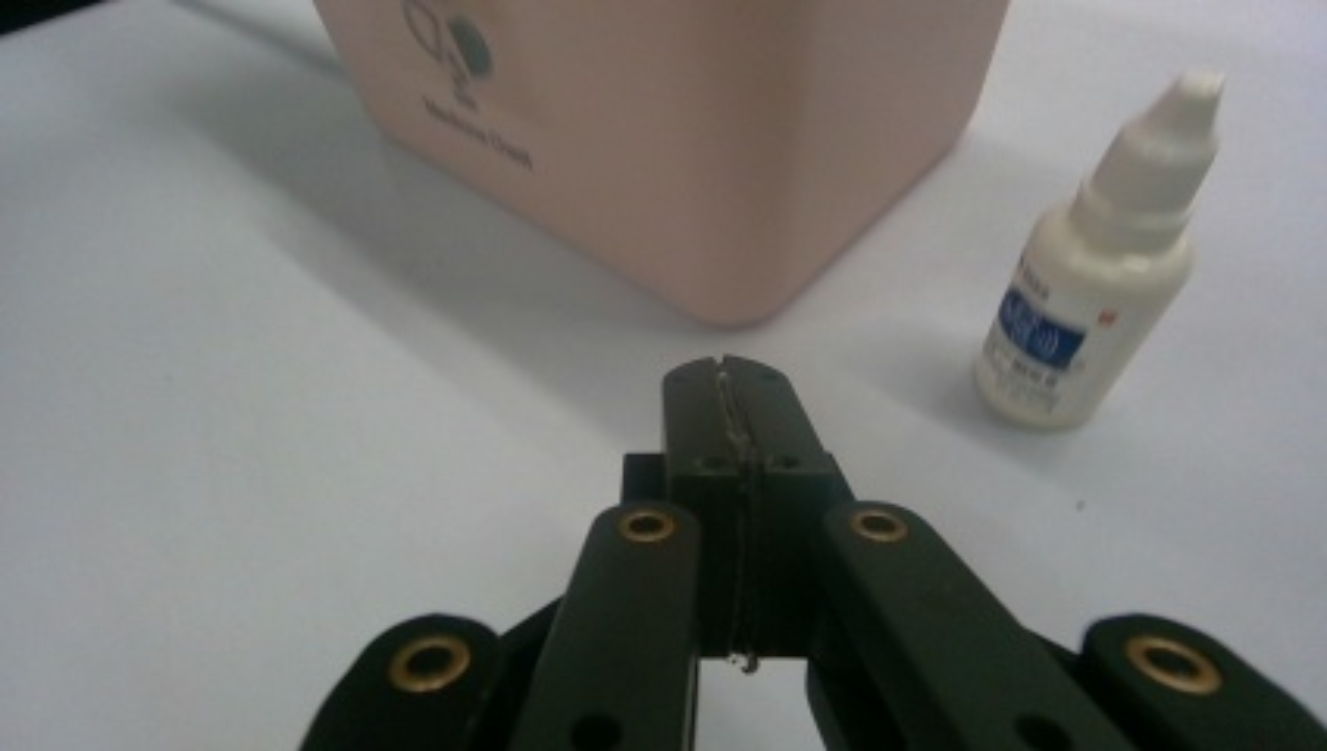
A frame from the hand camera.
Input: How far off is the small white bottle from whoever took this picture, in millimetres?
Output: 136
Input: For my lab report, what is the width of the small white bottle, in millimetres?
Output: 29
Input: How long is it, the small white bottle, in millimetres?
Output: 81
